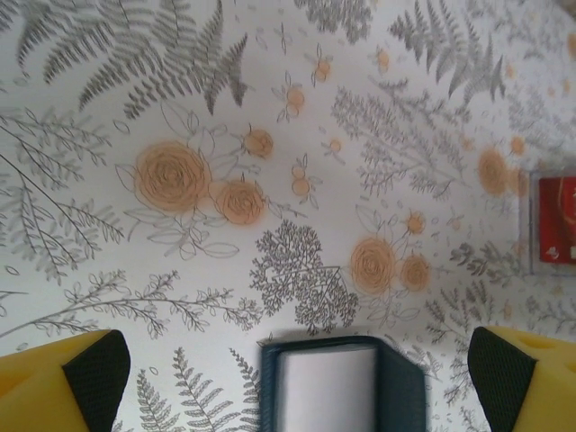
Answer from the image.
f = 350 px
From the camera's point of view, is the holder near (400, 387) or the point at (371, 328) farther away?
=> the point at (371, 328)
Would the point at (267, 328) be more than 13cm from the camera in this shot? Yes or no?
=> yes
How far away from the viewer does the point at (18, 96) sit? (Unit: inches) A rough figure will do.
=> 6in
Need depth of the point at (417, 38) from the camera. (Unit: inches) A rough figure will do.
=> 12in
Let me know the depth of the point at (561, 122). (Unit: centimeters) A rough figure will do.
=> 40cm
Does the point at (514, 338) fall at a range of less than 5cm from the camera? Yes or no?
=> no
